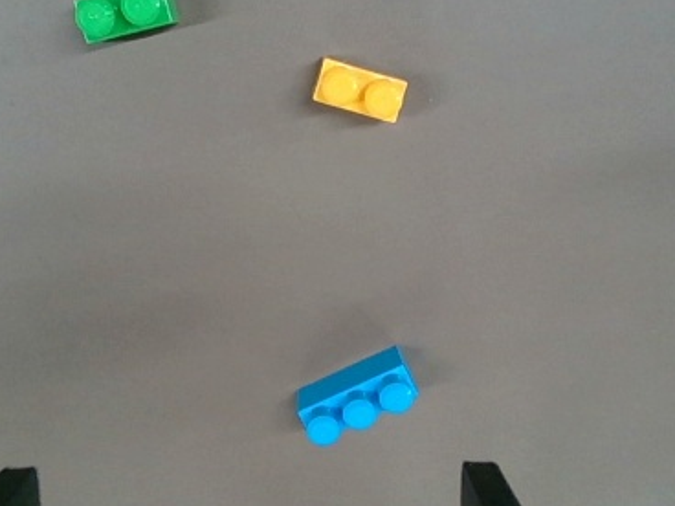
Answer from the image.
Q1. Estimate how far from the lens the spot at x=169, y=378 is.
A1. 60.1cm

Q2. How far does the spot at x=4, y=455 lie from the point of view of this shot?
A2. 61.3cm

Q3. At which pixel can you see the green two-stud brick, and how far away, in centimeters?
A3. x=129, y=10, 45.7cm

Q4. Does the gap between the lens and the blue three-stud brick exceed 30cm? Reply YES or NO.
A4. YES

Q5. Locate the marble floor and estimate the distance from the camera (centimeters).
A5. I don't see any marble floor in this image.

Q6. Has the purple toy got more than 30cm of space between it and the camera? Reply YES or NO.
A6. There isn't a purple toy in this view.

